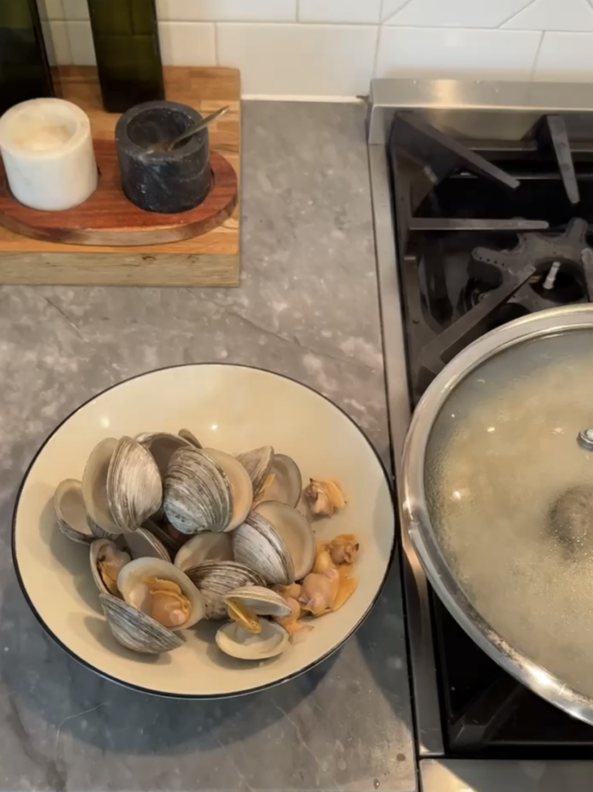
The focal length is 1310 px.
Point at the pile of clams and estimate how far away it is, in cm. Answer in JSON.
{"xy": [206, 543], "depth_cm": 100.4}
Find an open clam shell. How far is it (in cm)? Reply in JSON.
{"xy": [132, 485], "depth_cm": 96.6}
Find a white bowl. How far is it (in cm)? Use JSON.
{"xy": [225, 428], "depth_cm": 109.9}
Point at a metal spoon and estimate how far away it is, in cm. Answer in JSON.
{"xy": [187, 132], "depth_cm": 117.6}
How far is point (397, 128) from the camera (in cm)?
132.9
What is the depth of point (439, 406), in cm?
103.2
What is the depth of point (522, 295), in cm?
119.4
